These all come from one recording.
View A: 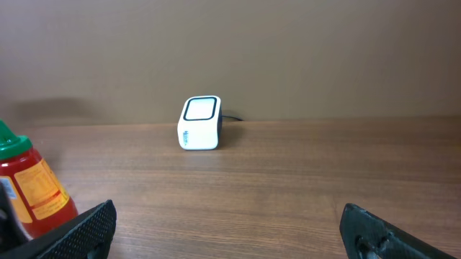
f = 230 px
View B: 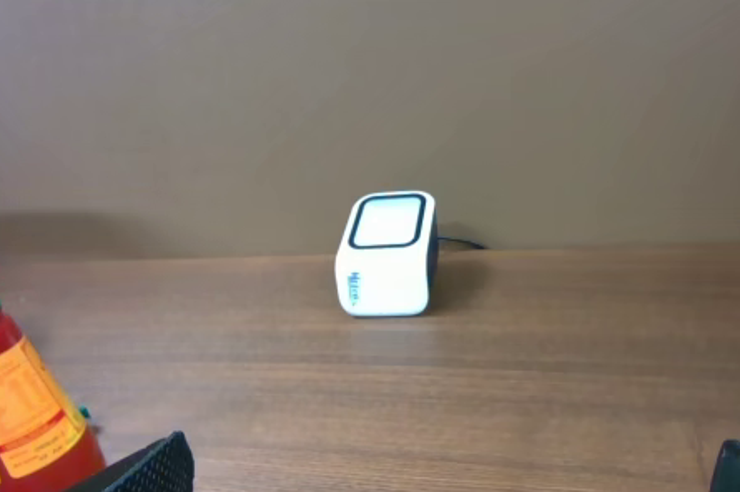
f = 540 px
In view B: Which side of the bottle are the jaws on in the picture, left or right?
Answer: right
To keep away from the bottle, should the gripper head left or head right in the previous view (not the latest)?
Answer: right
